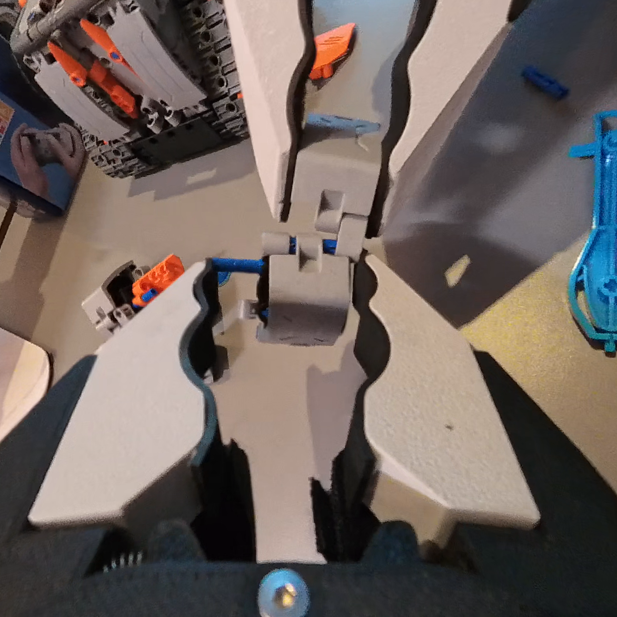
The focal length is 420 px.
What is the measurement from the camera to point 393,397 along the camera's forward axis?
82 mm

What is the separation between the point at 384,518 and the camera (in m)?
0.07

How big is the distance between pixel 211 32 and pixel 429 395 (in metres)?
0.23

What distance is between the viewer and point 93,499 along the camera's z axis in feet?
0.20

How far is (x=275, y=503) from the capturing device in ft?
0.64

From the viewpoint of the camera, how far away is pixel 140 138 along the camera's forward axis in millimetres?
279

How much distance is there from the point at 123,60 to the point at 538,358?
0.24 metres

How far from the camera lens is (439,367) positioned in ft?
0.29

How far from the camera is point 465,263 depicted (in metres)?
0.19

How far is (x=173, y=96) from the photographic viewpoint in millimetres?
234

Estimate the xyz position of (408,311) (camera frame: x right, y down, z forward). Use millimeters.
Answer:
(24, 1, 106)

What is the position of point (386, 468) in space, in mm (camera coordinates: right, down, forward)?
(12, 26, 69)

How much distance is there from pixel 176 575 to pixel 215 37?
256 millimetres

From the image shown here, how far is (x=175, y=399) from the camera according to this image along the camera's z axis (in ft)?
0.26

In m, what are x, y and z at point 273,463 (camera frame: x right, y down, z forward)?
(-0.017, 0.073, 0.201)
